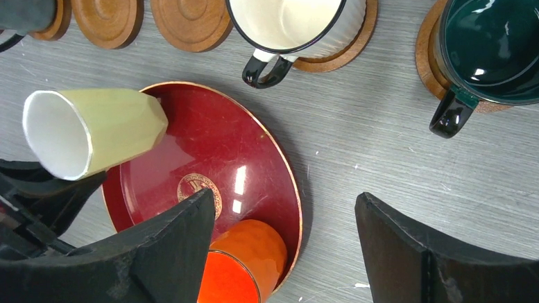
The arm's lateral step to align the jaws with the dark teal cup at pixel (510, 41) is 7 in right.
Looking down the gripper's axis, the fingertips are behind the dark teal cup at pixel (510, 41) by 6 in.
